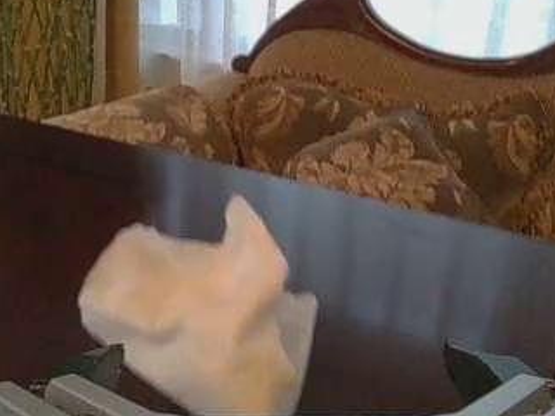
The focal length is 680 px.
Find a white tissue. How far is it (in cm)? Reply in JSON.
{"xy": [208, 326], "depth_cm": 24.3}
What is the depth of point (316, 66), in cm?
166.9
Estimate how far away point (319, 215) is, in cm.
42.6
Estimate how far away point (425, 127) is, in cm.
138.2
